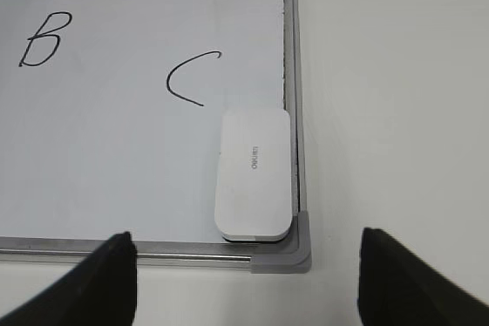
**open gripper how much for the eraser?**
2.4 inches.

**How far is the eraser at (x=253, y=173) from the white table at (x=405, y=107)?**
7.0 inches.

